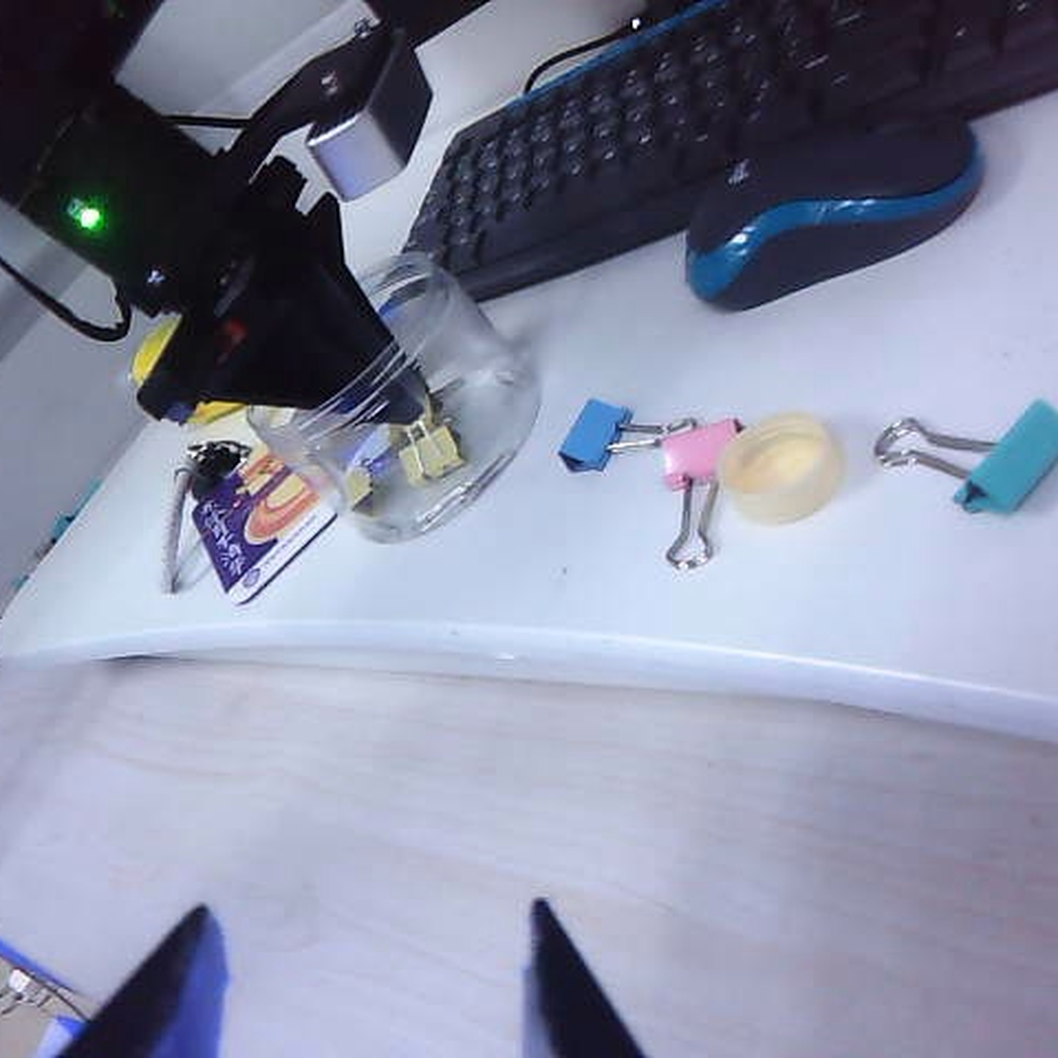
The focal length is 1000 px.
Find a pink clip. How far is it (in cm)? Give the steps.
Pixel: (693, 450)
Edges: (696, 429), (709, 480)
Size in pixels = sqrt((709 - 696)^2 + (480 - 429)^2) = 53 px
Actual size ≈ 1.7 cm
Depth = focal length * actual size / size in pixels = 1000 * 1.7 / 53 = 32.1 cm
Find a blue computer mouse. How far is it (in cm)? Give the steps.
Pixel: (825, 203)
Edges: (804, 137), (852, 267)
Size in pixels = sqrt((852 - 804)^2 + (267 - 137)^2) = 139 px
Actual size ≈ 4.6 cm
Depth = focal length * actual size / size in pixels = 1000 * 4.6 / 139 = 33.1 cm
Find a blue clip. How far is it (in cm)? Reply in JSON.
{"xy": [1026, 452], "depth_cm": 22.9}
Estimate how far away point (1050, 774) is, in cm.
24.4
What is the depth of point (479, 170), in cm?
54.0
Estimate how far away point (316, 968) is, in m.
0.363
